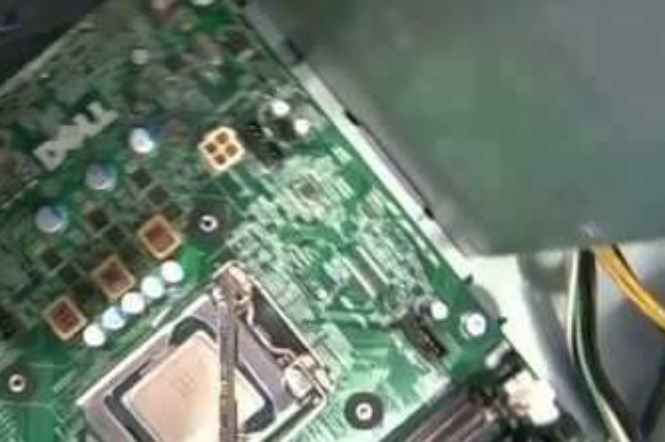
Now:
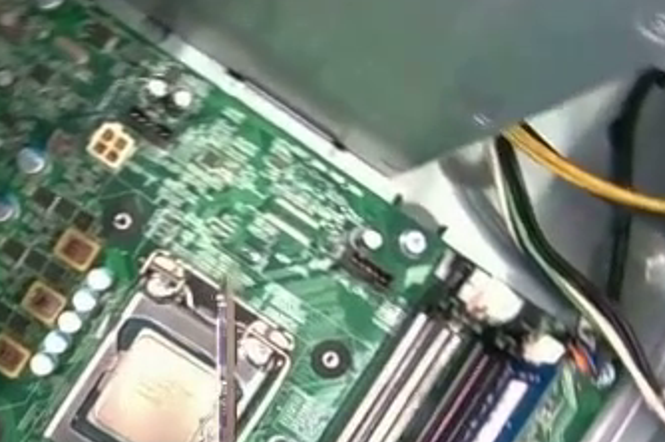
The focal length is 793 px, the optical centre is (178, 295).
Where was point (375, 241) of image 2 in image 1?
[440, 313]
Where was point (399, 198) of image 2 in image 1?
[470, 278]
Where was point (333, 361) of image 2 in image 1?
[366, 413]
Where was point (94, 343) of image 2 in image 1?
[148, 330]
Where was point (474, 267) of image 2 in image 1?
[524, 365]
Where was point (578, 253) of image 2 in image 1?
[622, 381]
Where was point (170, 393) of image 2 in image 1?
[206, 398]
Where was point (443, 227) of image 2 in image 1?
[503, 319]
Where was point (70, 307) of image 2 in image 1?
[137, 289]
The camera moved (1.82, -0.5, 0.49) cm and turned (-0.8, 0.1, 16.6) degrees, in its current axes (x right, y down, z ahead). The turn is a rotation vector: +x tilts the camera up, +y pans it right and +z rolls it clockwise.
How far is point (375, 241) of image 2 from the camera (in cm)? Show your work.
In image 1: (440, 313)
Lens distortion: small
Corrected for the turn = (440, 313) rotated by (0.8, -0.1, -16.6) degrees = (431, 227)
Disparity in x = 431 - 375 = 56 px
Pixels from centre = 431 - 178 = 253 px
Depth = (focal length · move right - pixels from centre · move ahead) / disparity = (793 · 1.82 - 253 · 0.49) / 56 = (1443.26 - 123.97) / 56 = 1319.29 / 56 = 23.6 cm
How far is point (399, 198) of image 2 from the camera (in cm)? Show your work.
In image 1: (470, 278)
Lens distortion: small
Corrected for the turn = (470, 278) rotated by (0.8, -0.1, -16.6) degrees = (450, 185)
Disparity in x = 450 - 399 = 51 px
Pixels from centre = 450 - 178 = 272 px
Depth = (focal length · move right - pixels from centre · move ahead) / disparity = (793 · 1.82 - 272 · 0.49) / 51 = (1443.26 - 133.28) / 51 = 1309.98 / 51 = 25.7 cm
